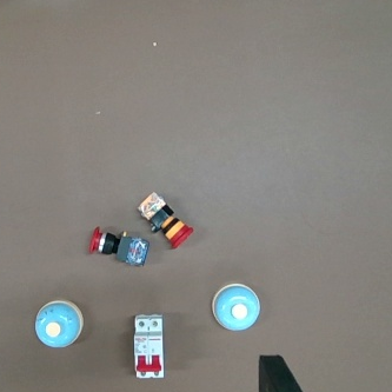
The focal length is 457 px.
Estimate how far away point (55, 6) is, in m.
0.66
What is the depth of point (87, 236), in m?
0.64
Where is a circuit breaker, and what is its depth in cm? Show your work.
Pixel: (148, 346)
Endpoints: (148, 316), (148, 378)
Apparent span = 378 - 316 = 62 px
Real span: about 7.7 cm
Depth = focal length * real span / apparent span = 457 * 7.7 / 62 = 56.8 cm
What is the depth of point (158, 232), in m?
0.64
